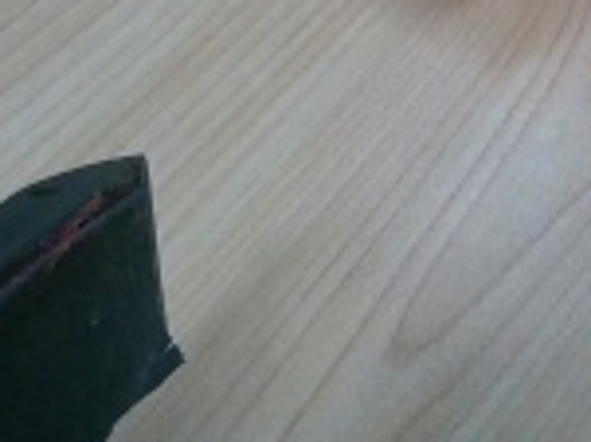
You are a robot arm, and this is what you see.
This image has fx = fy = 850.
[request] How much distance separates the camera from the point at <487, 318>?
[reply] ~0.129 m
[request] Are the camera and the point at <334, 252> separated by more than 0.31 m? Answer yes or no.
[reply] No
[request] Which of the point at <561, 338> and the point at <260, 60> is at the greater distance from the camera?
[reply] The point at <260, 60>
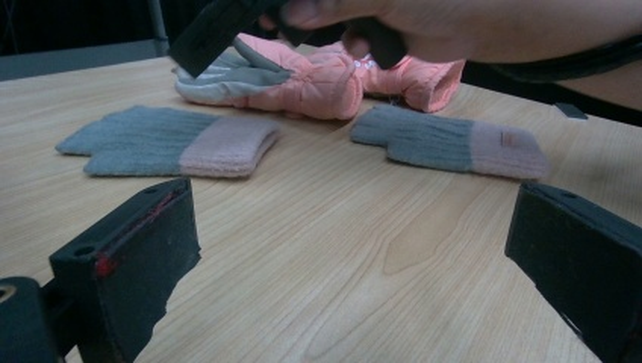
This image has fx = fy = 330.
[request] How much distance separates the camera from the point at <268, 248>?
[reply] ~0.179 m
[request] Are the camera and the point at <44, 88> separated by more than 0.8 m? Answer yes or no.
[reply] No
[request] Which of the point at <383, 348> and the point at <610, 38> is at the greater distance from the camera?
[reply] The point at <610, 38>
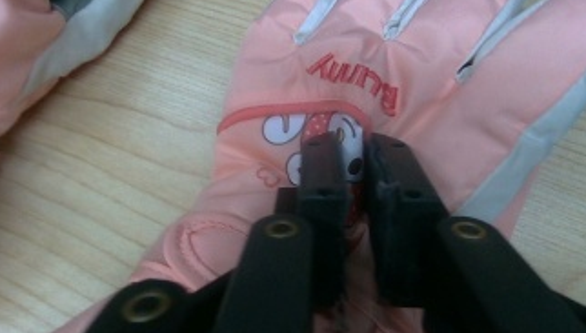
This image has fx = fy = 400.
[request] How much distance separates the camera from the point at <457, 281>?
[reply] ~0.060 m
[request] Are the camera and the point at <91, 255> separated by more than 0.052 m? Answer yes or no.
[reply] Yes
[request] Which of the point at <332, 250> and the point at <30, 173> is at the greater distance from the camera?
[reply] The point at <30, 173>
